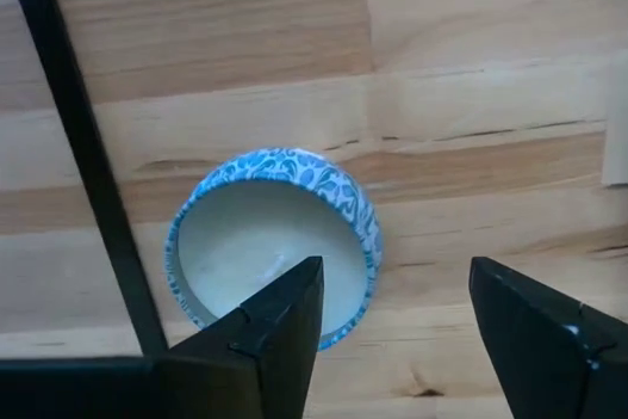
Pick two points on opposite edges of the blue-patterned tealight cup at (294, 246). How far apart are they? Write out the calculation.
Physical size ~ 5.9 cm
Edge pixels: (170, 225), (379, 261)
Size in the image = sqrt((379 - 170)**2 + (261 - 225)**2) = 212 px
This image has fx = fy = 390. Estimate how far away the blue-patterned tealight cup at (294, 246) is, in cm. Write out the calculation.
Distance = focal length * physical size / size in the image = 390 * 5.9 / 212 = 10.9 cm
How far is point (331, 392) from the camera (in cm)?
17.1
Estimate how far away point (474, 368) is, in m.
0.164
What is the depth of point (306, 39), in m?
0.124
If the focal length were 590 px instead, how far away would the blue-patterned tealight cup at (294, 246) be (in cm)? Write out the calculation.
Distance = focal length * physical size / size in the image = 590 * 5.9 / 212 = 16.4 cm
